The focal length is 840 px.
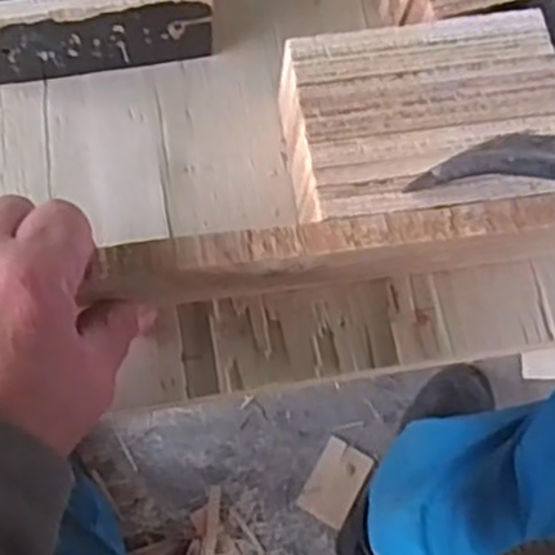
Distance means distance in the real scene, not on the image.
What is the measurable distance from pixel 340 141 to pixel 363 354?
10.5 cm

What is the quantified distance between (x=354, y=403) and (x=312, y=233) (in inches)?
28.54

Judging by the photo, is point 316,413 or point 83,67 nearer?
point 83,67

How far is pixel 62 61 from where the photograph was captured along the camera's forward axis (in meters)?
0.419

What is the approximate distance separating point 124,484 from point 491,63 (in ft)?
2.519

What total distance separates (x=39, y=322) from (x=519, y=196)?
0.673 ft

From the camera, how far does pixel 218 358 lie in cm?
40.0

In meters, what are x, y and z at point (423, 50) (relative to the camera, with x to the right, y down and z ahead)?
(0.066, -0.104, 0.383)

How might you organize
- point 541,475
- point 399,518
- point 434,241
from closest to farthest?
point 434,241
point 541,475
point 399,518

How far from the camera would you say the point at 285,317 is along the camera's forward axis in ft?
1.336

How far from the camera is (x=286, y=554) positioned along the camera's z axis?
996 millimetres

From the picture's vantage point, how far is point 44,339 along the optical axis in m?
0.308

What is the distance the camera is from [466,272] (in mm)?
421

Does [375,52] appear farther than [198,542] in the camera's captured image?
No

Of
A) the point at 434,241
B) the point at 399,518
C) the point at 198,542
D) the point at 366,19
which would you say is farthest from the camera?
the point at 198,542

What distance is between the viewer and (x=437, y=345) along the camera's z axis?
0.410m

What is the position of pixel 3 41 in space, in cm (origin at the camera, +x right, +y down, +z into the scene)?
(-13.5, -11.6, 39.6)

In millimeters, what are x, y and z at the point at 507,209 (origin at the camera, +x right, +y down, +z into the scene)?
(97, -29, 362)

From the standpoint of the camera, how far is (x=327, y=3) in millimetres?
455

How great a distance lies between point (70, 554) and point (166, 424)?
21.29 inches

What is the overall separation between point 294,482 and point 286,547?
0.074m

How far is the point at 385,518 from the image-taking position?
87.9 cm

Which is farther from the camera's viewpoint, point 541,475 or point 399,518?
point 399,518
